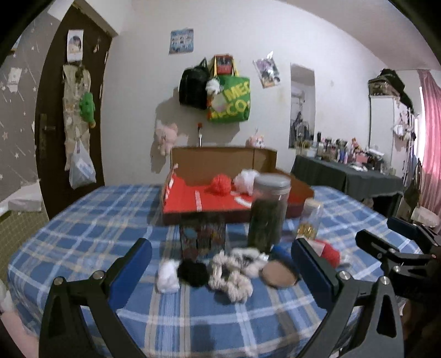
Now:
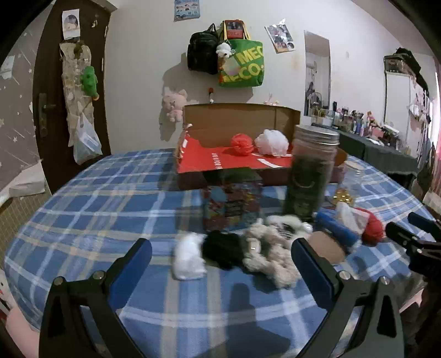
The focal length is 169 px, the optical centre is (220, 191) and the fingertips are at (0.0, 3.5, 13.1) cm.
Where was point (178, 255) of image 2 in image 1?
[160, 275]
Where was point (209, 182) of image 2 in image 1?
[184, 222]
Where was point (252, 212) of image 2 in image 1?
[219, 245]
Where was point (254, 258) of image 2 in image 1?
[215, 280]
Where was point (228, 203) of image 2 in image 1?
[198, 239]
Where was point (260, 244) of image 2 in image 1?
[222, 270]
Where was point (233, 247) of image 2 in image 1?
[201, 272]
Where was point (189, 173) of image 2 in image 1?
[172, 214]
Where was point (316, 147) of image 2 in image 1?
[268, 195]
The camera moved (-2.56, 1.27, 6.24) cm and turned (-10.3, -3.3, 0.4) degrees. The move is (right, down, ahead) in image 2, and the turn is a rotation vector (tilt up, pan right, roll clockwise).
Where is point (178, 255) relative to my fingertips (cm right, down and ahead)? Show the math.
Same point in image 1: (160, 275)
Lens distortion: too large to triangulate
Estimated depth: about 14.8 cm
Right of the camera: about -4.0 cm
Down from the camera: about 6.1 cm
Offset = (right, down, depth) - fingertips = (-4.0, 6.1, 14.8) - (0.0, 3.5, 13.1) = (-4.0, 2.6, 1.7) cm
Between the fingers? no
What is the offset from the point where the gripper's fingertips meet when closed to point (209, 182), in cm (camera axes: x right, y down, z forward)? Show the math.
Same point in image 1: (184, 222)
Lens distortion: too large to triangulate
Estimated depth: about 17.6 cm
Right of the camera = (x - centre x) * depth / focal length = (209 - 220) * 17.6 / 169 = -1.1 cm
Down from the camera = (y - centre y) * depth / focal length = (182 - 191) * 17.6 / 169 = -0.9 cm
Offset = (right, down, depth) - fingertips = (-1.1, -0.9, 17.6) - (0.0, 3.5, 13.1) = (-1.1, -4.4, 4.5) cm
Between the fingers? no
